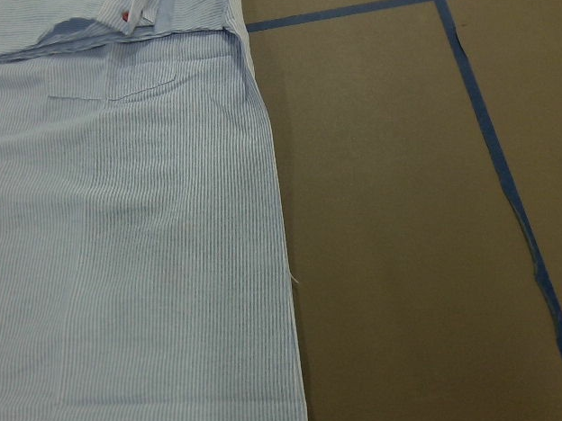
i need the depth for point x=515, y=105
Measure in cm. Answer: Approximately 32.4 centimeters.
Where along the depth axis is point x=424, y=319, counting from the camera? Measure in cm. Answer: Its depth is about 27.3 centimeters.
Depth-wise, point x=401, y=47 or point x=97, y=340: which comes first? Answer: Point x=97, y=340, I think.
Say whether point x=513, y=108 is located less than 58 centimeters from the camera that shot this. Answer: Yes.
Quick one: depth of point x=8, y=94? Measure in cm. Answer: Roughly 35.9 centimeters from the viewpoint.
What's the camera depth reading for point x=121, y=157? Measure in cm. Answer: Somewhere near 33.2 centimeters.
Distance from point x=424, y=319 to point x=8, y=94? Measure in cm. Answer: approx 38.3 centimeters
How far is point x=121, y=157 from point x=513, y=108? Measure in cm. Answer: ~31.1 centimeters
